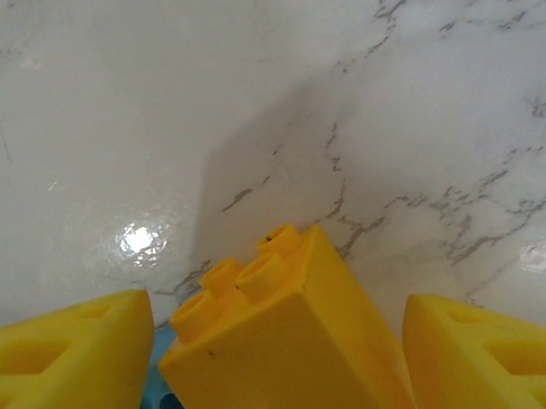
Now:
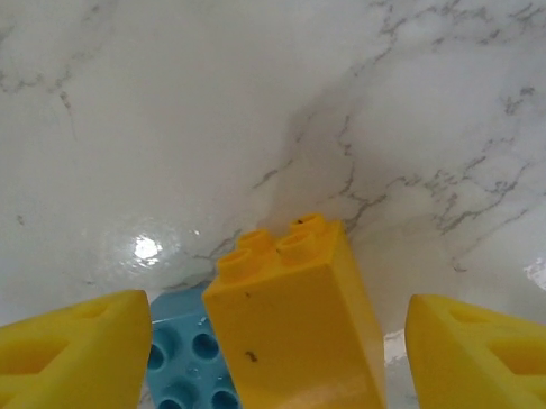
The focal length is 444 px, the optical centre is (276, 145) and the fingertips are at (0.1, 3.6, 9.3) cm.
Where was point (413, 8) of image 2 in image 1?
out of view
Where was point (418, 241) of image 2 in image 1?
[424, 272]
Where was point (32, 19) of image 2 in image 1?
out of view
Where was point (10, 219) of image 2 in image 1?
out of view
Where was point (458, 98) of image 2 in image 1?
[473, 98]
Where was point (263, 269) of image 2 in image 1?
[225, 314]
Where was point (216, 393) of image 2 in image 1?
out of view
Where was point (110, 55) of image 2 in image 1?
[43, 51]
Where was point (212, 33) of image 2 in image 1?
[166, 20]
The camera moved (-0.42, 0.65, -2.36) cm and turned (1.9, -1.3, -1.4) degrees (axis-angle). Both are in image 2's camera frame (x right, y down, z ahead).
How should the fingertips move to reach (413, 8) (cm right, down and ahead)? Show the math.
Same point in image 1: out of view, so can't triangulate
Estimated depth: about 11.4 cm
Right of the camera = (x - centre x) * depth / focal length = (413 - 276) * 11.4 / 444 = 3.5 cm
Down from the camera = (y - centre y) * depth / focal length = (8 - 145) * 11.4 / 444 = -3.5 cm
Offset = (right, down, depth) - fingertips = (3.5, -3.5, 11.4) - (0.1, 3.6, 9.3) = (3.4, -7.1, 2.1) cm
Between the fingers? no
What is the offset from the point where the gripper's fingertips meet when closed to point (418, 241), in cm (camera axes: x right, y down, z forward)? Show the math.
Same point in image 1: (424, 272)
Lens distortion: small
Without the rotation = (424, 272) rotated by (-1.9, 1.3, 1.4) degrees = (433, 293)
Parallax in y = 293 - 241 = 52 px
Pixels from centre = 293 - 145 = 148 px
Depth = (focal length * move down - pixels from centre * move ahead) / parallax = (444 * 0.65 - 148 * (-2.36)) / 52 = (288.6 - (-349.28)) / 52 = 637.88 / 52 = 12.3 cm
Right of the camera = (x - centre x) * depth / focal length = (418 - 276) * 12.3 / 444 = 3.9 cm
Down from the camera = (y - centre y) * depth / focal length = (241 - 145) * 12.3 / 444 = 2.7 cm
Offset = (right, down, depth) - fingertips = (3.9, 2.7, 12.3) - (0.1, 3.6, 9.3) = (3.8, -0.9, 3.0) cm
Between the fingers? no
